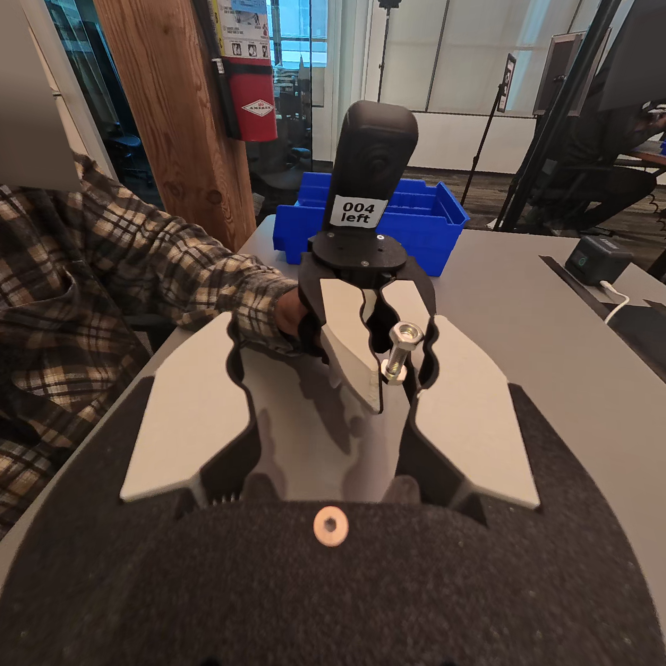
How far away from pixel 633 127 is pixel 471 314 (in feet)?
7.40

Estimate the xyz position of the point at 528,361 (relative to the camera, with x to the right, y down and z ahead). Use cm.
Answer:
(23.3, 3.4, 33.3)

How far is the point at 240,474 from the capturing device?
71 mm

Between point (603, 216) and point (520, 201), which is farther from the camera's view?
point (603, 216)

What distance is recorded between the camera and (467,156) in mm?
4354

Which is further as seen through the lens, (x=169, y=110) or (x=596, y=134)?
(x=596, y=134)

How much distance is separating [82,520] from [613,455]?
366mm

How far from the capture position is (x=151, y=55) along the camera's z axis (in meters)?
0.52

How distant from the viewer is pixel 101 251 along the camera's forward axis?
1.087 ft

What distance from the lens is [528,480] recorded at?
0.06 m

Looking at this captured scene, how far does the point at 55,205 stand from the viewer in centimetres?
29.4

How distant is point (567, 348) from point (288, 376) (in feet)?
1.15

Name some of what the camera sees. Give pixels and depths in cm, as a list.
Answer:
- blue bin (425, 230): 41.4 cm
- bolt (398, 355): 13.4 cm
- black box (594, 259): 45.7 cm

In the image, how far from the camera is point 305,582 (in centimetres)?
4.3

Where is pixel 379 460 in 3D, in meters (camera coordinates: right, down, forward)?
(0.040, 0.109, 0.239)

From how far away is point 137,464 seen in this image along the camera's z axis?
0.203 ft

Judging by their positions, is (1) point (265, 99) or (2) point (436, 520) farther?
(1) point (265, 99)

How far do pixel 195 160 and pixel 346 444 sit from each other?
0.69 metres
